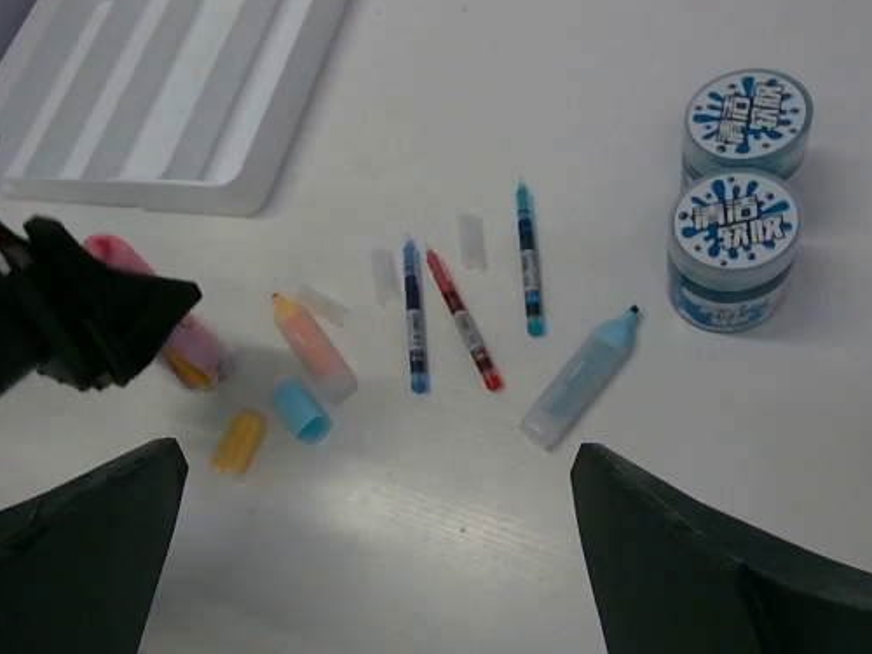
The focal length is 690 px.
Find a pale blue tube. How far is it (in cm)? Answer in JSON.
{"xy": [572, 391], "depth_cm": 40.2}
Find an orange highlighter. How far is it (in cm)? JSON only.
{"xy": [306, 339], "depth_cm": 48.2}
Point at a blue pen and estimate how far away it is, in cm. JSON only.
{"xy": [531, 265], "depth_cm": 44.8}
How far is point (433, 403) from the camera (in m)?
0.44
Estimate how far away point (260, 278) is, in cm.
53.2
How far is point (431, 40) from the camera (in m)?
0.56
